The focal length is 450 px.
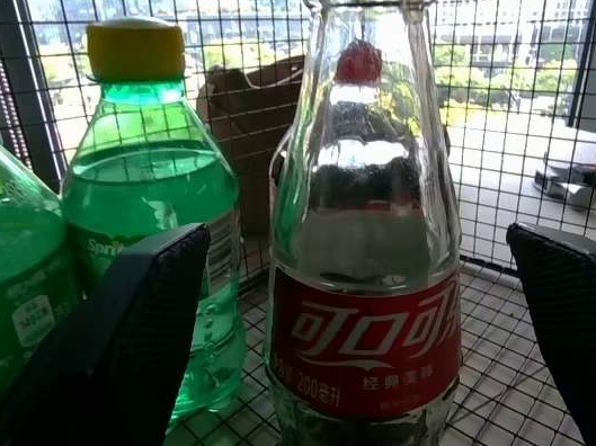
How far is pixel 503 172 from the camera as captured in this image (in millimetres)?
513

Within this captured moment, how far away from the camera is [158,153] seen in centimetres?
15.3

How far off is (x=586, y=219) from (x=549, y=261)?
15.35 inches

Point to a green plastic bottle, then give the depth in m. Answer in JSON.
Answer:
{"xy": [157, 205], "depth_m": 0.149}

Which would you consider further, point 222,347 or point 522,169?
point 522,169

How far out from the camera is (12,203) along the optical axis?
13.4cm

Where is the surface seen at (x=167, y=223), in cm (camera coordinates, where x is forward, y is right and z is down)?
(15.0, -4.3, 0.0)

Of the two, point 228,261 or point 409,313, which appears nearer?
point 409,313

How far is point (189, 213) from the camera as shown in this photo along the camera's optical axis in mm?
154

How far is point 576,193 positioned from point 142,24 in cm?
42.5

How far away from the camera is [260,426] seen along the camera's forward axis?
203mm

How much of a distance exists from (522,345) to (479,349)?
0.084 ft

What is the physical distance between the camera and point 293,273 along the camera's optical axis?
0.336ft

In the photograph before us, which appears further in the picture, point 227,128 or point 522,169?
point 522,169

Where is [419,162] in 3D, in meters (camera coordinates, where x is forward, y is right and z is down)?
(0.097, 0.027, -0.013)

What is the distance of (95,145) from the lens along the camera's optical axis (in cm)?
15.3

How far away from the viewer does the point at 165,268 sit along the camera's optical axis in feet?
0.26

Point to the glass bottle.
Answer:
[366,228]

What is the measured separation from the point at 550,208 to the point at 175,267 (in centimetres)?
44.2
